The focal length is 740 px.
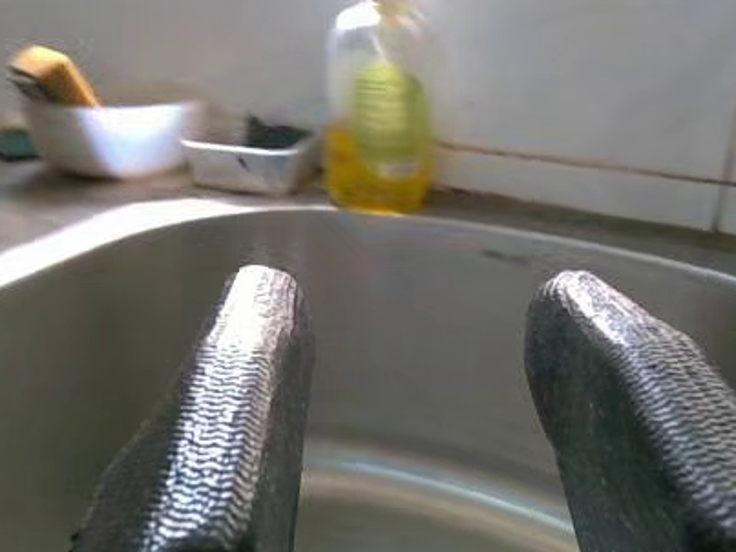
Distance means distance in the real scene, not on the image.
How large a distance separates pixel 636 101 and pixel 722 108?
0.050m

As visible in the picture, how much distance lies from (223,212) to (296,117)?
123mm

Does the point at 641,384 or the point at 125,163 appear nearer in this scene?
the point at 641,384

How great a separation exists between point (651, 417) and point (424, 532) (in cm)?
46.3

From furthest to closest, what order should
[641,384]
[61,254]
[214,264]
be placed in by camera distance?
[214,264] > [61,254] > [641,384]

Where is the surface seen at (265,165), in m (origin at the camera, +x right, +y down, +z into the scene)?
(-0.070, -0.076, 0.501)

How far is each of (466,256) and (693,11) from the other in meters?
0.202

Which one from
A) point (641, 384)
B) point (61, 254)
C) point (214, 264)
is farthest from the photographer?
point (214, 264)

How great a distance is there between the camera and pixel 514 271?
0.477 meters

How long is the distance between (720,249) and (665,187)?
0.054 meters

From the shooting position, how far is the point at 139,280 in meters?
0.447

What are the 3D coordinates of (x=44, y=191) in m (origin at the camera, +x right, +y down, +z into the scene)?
(-0.225, -0.059, 0.509)

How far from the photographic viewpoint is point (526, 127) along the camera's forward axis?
0.503 meters

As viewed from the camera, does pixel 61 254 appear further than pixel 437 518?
No

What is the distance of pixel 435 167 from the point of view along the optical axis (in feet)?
1.768

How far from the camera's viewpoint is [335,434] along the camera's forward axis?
53.8cm

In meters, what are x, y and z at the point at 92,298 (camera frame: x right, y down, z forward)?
(-0.157, 0.013, 0.421)

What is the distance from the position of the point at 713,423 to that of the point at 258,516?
0.132 ft

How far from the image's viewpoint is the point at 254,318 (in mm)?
83

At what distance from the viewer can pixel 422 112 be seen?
47.2cm

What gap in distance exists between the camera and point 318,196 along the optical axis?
517mm

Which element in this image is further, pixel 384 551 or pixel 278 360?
pixel 384 551

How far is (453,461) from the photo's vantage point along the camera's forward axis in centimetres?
52.6
